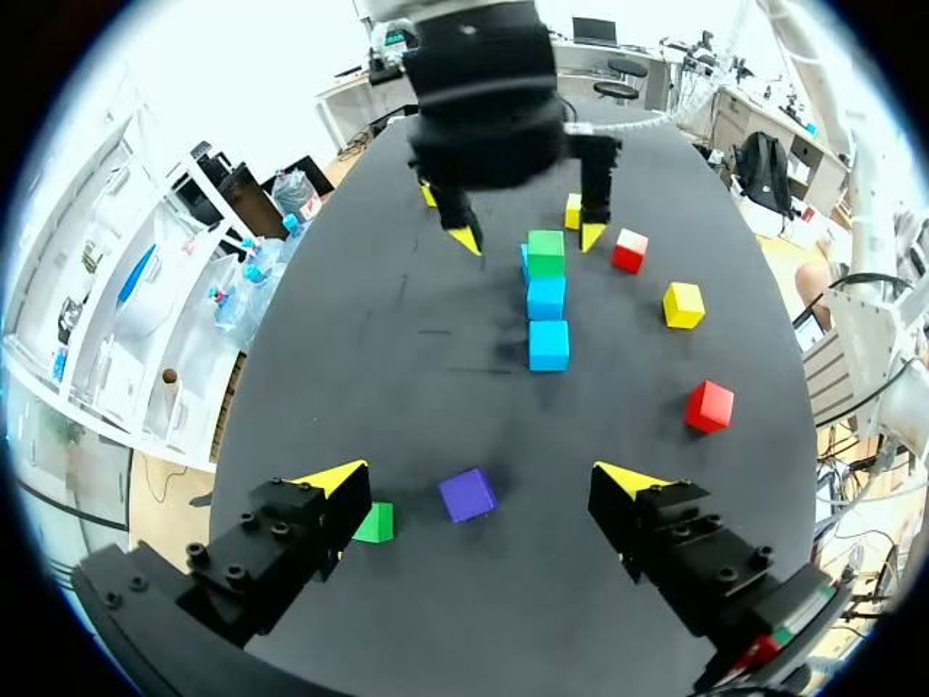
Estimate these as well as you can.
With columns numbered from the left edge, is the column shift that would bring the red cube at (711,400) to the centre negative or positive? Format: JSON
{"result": "negative"}

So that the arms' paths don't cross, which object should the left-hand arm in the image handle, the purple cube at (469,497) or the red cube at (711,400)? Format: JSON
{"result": "the purple cube"}

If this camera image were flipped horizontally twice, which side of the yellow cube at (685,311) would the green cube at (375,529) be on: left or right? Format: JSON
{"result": "left"}

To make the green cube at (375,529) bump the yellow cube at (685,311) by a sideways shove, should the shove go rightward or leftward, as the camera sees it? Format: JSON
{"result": "rightward"}

